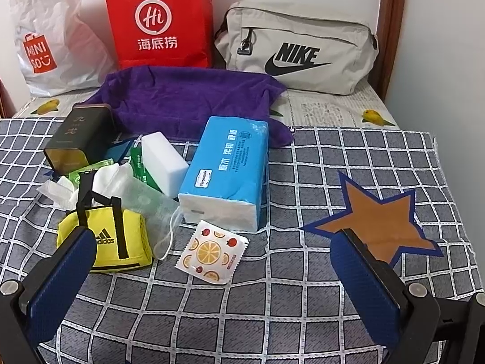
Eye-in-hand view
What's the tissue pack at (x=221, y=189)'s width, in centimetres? 8.9 cm.
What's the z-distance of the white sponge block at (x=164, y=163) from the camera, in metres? 0.334 m.
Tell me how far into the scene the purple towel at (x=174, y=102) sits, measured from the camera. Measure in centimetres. 54.1 cm.
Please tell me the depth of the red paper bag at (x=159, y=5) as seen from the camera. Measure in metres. 0.532 m.
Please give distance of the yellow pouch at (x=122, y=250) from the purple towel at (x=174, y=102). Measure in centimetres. 33.7 cm.
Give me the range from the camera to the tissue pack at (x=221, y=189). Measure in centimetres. 29.9 cm.
